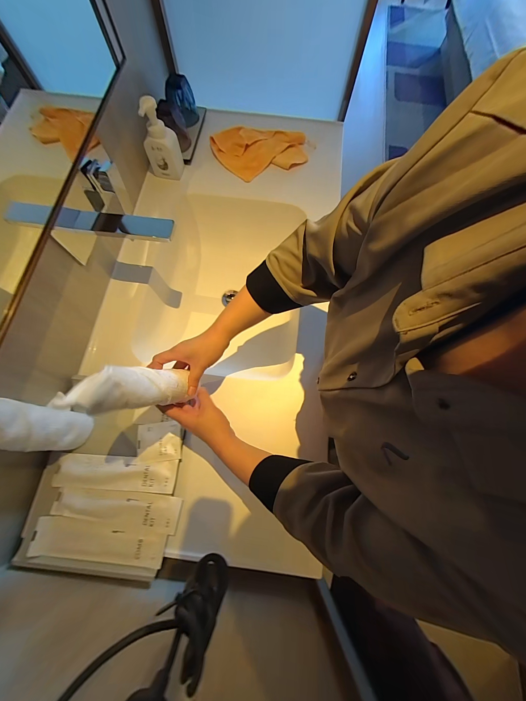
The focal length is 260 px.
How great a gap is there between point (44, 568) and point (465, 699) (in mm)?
729

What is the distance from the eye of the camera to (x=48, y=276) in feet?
1.506

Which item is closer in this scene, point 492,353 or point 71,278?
point 492,353

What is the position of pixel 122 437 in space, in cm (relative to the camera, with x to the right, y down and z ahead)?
(-27.5, 17.1, 49.8)

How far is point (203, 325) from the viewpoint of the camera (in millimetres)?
745

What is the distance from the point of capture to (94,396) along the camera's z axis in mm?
264

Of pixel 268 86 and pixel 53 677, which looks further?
pixel 268 86

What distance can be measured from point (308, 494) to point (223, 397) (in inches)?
10.75

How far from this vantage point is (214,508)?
489mm

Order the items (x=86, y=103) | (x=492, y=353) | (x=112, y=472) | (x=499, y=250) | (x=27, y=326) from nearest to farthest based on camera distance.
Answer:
(x=499, y=250) → (x=492, y=353) → (x=27, y=326) → (x=112, y=472) → (x=86, y=103)

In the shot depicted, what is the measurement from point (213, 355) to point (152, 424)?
0.213 meters

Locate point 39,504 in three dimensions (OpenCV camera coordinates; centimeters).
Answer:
(-40.0, 27.6, 45.7)

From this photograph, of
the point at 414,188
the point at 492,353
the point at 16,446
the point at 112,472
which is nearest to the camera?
the point at 492,353

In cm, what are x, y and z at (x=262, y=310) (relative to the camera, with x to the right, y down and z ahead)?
(-0.1, -6.6, 41.8)

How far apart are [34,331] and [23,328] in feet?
0.071

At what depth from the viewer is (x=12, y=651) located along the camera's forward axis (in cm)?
29.5

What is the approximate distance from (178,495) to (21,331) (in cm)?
39.0

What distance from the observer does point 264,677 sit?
31.2cm

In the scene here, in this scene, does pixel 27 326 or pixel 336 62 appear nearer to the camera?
pixel 27 326

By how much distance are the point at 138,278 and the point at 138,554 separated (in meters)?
0.603

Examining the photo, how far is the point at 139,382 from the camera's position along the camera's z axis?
324 mm

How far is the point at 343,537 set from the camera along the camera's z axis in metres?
0.276

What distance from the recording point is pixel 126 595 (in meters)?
0.403
